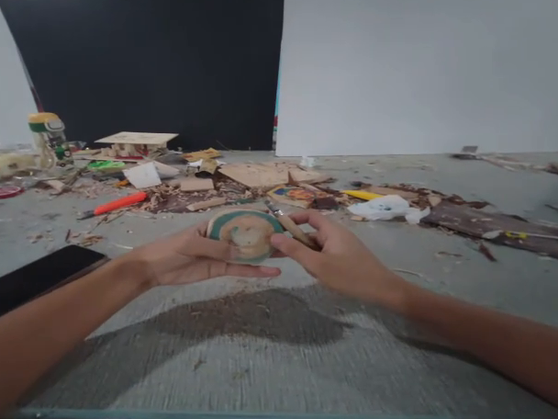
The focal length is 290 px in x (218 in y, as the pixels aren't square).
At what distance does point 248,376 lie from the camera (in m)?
0.244

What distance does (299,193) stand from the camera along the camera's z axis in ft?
1.988

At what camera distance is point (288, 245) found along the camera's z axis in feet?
0.924

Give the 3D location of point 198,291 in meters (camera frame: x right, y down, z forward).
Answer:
(-0.093, 0.126, 0.331)

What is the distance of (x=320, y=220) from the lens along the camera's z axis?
30.0 cm

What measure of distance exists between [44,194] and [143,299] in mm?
493

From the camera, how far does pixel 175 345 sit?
0.261 metres

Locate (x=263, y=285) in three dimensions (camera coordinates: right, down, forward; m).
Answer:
(-0.020, 0.120, 0.355)

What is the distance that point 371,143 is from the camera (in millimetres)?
1058

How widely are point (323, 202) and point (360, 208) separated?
68 mm

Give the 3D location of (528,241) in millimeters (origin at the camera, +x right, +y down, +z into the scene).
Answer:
(363, 61, 502)

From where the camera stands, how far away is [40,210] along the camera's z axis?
50.1cm

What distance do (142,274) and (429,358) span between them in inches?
10.66

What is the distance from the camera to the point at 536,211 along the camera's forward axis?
634 mm

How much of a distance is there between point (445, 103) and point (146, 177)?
1.030 meters

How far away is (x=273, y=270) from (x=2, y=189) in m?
0.703

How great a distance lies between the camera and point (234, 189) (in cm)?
64.8
